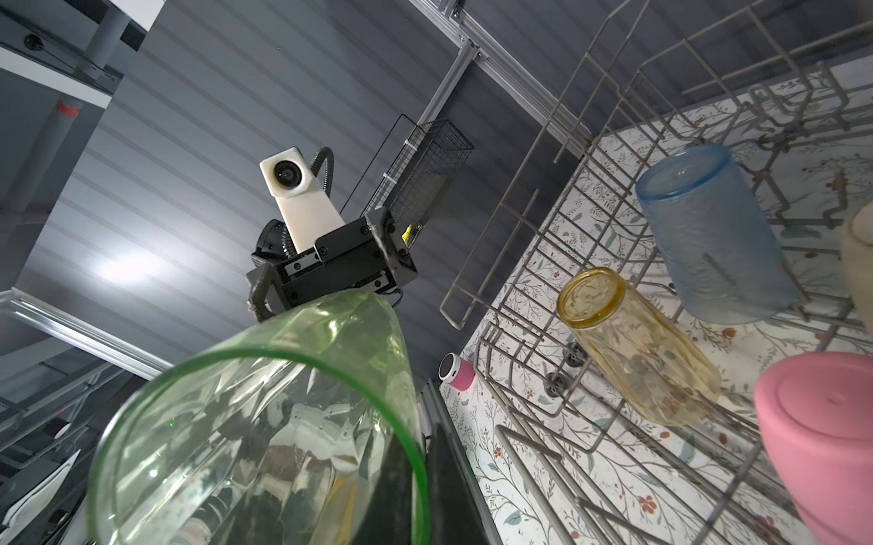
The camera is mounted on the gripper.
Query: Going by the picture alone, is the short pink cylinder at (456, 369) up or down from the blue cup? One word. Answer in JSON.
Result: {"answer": "down"}
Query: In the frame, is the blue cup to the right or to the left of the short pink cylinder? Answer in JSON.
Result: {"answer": "right"}
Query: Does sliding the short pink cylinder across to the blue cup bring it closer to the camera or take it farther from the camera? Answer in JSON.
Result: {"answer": "closer"}
